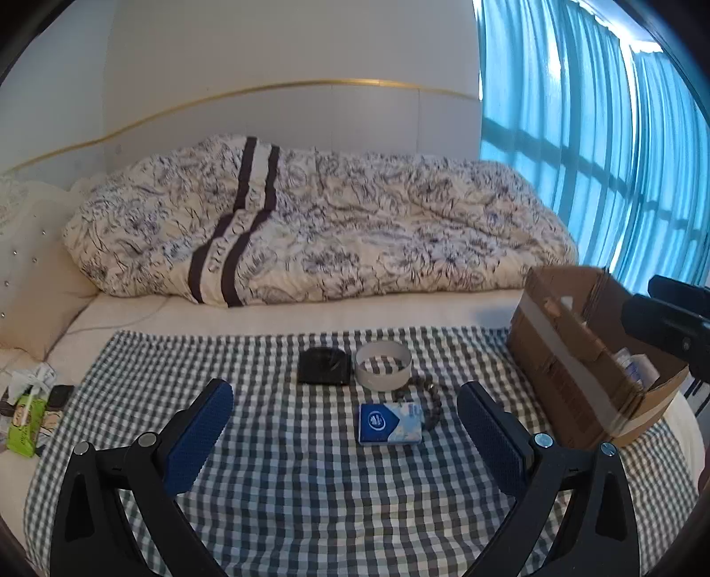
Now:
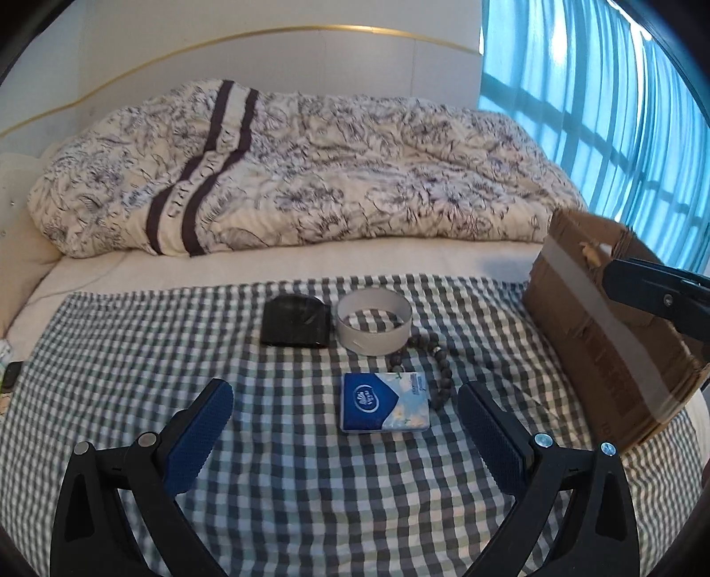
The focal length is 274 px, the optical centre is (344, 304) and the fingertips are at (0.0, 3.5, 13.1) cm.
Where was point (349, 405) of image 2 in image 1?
[364, 425]
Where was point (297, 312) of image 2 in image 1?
[325, 359]
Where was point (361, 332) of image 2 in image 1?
[374, 374]
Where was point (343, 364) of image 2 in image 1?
[360, 397]
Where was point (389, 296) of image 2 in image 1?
[395, 346]
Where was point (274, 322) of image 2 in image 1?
[307, 367]
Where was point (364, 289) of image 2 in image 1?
[376, 341]
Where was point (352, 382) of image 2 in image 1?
[366, 410]
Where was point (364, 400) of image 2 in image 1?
[375, 421]
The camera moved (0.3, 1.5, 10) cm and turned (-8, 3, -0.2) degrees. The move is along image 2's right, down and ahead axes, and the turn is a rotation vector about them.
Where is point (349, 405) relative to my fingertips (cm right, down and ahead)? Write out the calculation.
Match in image 1: (364, 425)
Lens distortion: too large to triangulate
Depth by eye ≈ 21.5 cm
Right of the camera ≈ 0.4 cm
Down from the camera ≈ 8.3 cm
Offset = (right, down, depth) - fingertips = (0.4, 8.3, 21.5) - (0.0, 3.5, 13.1) = (0.4, 4.8, 8.4) cm
Between the fingers? no
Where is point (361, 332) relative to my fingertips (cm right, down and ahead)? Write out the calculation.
Match in image 1: (374, 374)
Lens distortion: small
Without the rotation = (374, 374) rotated by (8, -3, 0.2) degrees = (359, 334)
Parallax in x = 359 - 361 = -2 px, too small to triangulate
Depth by eye ≈ 25.5 cm
Right of the camera = (x - centre x) × depth / focal length = (361 - 344) × 25.5 / 274 = 1.6 cm
Down from the camera = (y - centre y) × depth / focal length = (332 - 304) × 25.5 / 274 = 2.6 cm
Offset = (right, down, depth) - fingertips = (1.6, 2.6, 25.5) - (0.0, 3.5, 13.1) = (1.6, -0.9, 12.4) cm
Between the fingers? no
